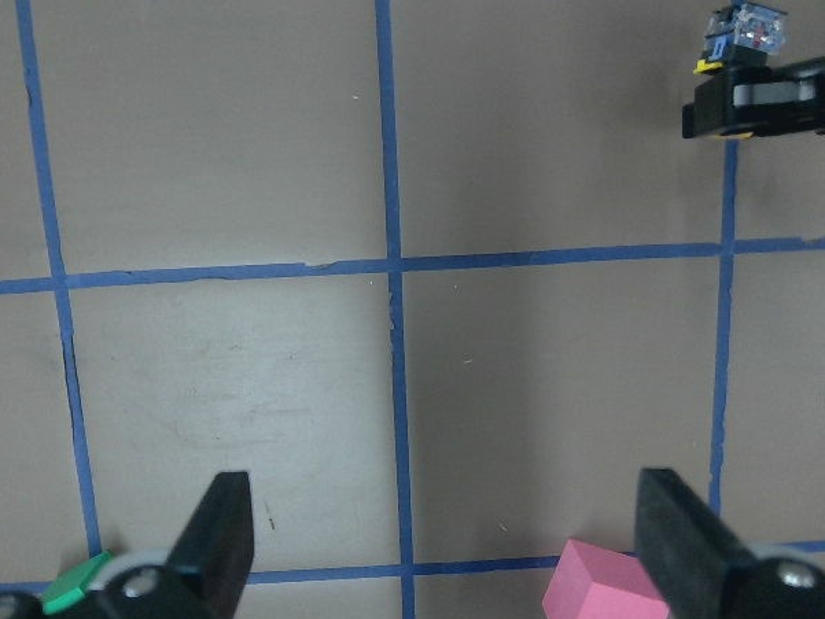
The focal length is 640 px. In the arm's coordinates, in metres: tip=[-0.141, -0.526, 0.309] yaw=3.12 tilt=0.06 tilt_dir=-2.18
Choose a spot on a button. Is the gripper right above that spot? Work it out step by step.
Button: pixel (750, 28)
Going straight down, the gripper lands at: (407, 316)
Gap right in the image ≈ 0.184 m
Gap up in the image ≈ 0.167 m
Image right, in the arm's axes = (cos(yaw), sin(yaw)) = (cos(3.12), sin(3.12)) = (-1.000, 0.022)
Image up, in the arm's axes = (-sin(yaw), cos(yaw)) = (-0.022, -1.000)
Move = gap right × image right + gap up × image up = 0.184 × (-1.000, 0.022) + 0.167 × (-0.022, -1.000) = (-0.188, -0.163) m
Goal = tip + move = (-0.141, -0.526) + (-0.188, -0.163) = (-0.329, -0.689) m
Distance to move = √((-0.188)² + (-0.163)²) = 0.249 m
Lined up (within 0.02 m)? 0.249 ≥ 0.02, so no
